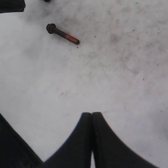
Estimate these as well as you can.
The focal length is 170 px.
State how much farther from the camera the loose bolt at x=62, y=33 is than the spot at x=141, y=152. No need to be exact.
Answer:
I'd say 3 inches.
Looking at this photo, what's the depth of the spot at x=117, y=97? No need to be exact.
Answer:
11 inches from the camera.
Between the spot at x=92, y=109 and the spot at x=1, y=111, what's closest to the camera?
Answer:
Looks like the spot at x=92, y=109.
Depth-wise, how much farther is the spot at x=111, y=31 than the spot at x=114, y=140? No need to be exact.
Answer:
It's 8 inches deeper.
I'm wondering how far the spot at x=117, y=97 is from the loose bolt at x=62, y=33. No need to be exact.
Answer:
It comes to 6 inches.
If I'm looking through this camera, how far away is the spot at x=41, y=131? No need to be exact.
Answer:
Depth: 13 inches.
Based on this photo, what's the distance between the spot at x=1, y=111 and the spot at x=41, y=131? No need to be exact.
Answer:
Estimated: 5 inches.
